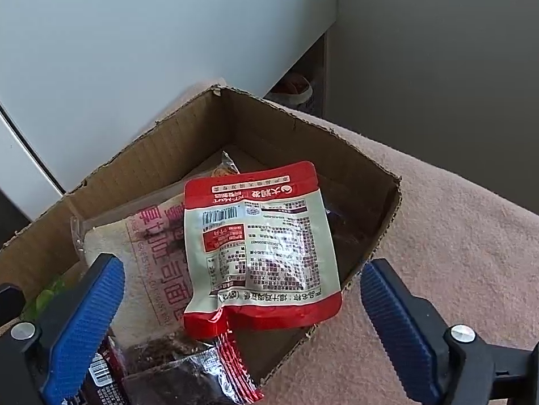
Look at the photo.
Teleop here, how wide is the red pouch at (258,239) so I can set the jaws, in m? roughly 0.072m
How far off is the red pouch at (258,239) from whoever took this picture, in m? roughly 0.163m
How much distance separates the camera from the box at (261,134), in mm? roughly 269mm
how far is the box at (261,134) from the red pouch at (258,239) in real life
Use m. roughly 0.121m
